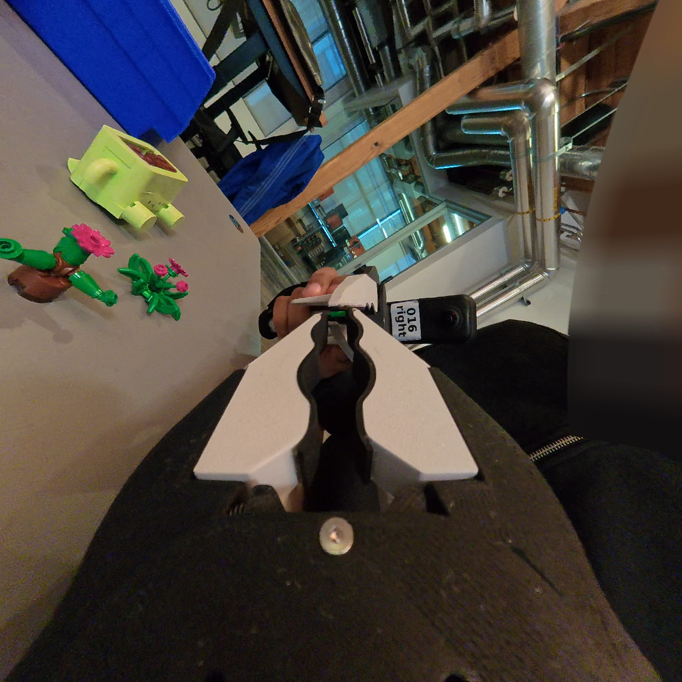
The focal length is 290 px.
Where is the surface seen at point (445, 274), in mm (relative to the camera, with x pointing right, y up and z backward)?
(1147, 729, -3147)

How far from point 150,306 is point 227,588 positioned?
0.565 ft

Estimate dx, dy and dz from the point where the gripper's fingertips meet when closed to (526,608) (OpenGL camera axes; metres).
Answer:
(0.027, -0.054, 0.110)

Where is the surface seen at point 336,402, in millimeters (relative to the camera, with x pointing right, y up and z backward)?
(-6, -81, -379)

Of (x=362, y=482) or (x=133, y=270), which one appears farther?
(x=362, y=482)

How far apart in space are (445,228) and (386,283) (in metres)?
1.72

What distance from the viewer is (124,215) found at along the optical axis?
19.0 centimetres

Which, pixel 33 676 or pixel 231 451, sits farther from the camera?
pixel 231 451

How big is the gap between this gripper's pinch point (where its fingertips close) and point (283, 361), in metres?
0.06

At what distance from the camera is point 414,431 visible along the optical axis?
0.243ft

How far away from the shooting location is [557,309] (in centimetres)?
274.2

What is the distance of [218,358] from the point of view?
0.22 metres

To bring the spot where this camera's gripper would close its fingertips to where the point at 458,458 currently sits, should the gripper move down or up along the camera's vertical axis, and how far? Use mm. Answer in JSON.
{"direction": "down", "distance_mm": 42}

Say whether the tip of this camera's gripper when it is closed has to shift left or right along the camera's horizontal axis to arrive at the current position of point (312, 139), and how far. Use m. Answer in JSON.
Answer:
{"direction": "left", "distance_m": 0.172}

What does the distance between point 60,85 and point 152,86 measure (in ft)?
0.24

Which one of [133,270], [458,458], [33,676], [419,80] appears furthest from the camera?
[419,80]

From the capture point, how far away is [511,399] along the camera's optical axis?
294 mm

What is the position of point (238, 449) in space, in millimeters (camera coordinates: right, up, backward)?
(-25, -26, -69)

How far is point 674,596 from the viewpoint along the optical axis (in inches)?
6.61

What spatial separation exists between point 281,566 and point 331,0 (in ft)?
20.56

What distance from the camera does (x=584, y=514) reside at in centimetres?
20.5

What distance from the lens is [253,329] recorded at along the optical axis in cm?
31.4

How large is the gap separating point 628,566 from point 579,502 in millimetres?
39

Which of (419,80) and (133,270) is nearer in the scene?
(133,270)

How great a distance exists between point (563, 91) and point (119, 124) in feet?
11.92

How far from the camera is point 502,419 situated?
282 millimetres

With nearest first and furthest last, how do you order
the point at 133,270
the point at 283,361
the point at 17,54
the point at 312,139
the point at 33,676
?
the point at 33,676 → the point at 283,361 → the point at 133,270 → the point at 17,54 → the point at 312,139
